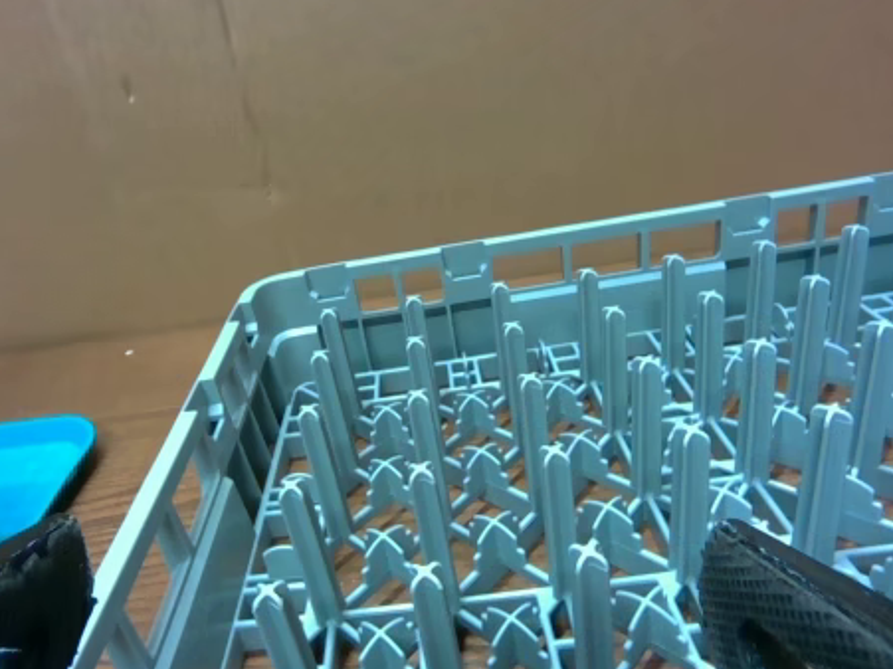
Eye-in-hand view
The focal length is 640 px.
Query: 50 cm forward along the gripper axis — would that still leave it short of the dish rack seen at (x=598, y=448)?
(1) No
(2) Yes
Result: (1)
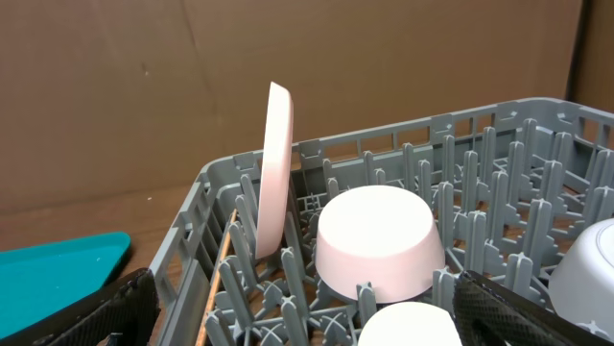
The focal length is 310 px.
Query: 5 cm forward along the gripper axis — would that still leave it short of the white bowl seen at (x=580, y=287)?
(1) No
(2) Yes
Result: (2)
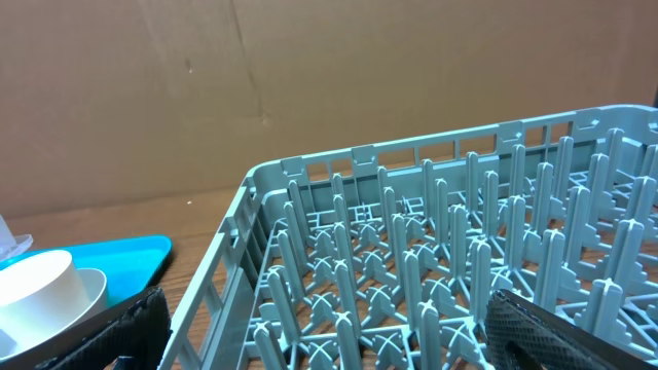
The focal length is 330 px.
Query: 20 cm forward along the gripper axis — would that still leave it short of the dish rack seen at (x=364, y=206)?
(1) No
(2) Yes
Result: (2)
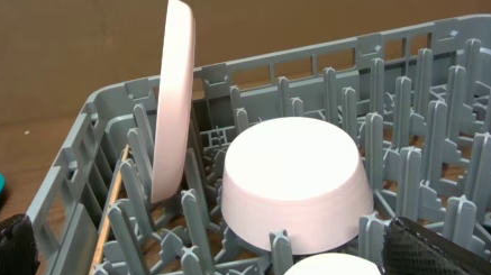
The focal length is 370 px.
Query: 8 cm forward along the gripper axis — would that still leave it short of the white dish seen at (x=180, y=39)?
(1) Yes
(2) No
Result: (1)
